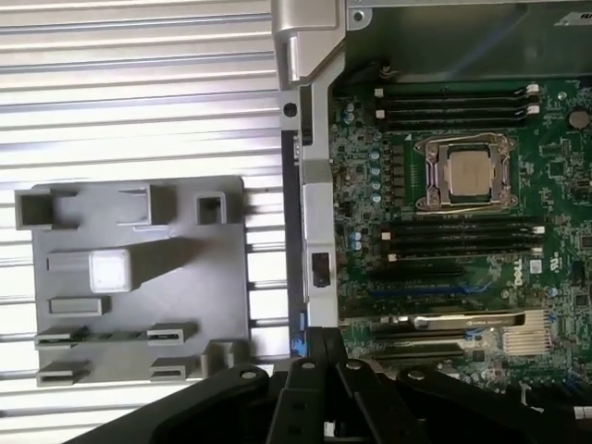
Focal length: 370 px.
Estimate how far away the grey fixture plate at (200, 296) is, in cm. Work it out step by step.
Real size ≈ 21.8 cm
Edges: (35, 285), (246, 274)
Size in the image = √((246 − 35)² + (285 − 274)²) = 211 px
Distance = focal length × real size / size in the image = 370 × 21.8 / 211 = 38.2 cm
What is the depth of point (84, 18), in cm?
37.8
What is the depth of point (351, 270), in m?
0.360
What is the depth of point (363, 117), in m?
0.357
